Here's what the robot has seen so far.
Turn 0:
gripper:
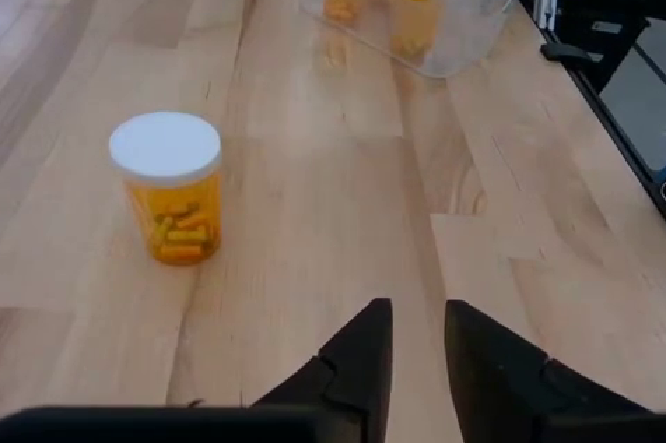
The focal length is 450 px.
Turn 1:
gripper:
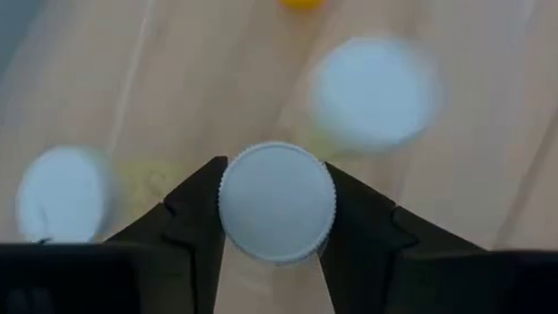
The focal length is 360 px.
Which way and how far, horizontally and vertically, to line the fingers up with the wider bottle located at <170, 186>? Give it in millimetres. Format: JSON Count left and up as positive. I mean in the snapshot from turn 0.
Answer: {"left_mm": 102, "up_mm": 13}
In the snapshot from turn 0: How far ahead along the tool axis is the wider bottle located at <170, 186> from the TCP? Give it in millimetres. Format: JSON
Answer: {"value_mm": 93}
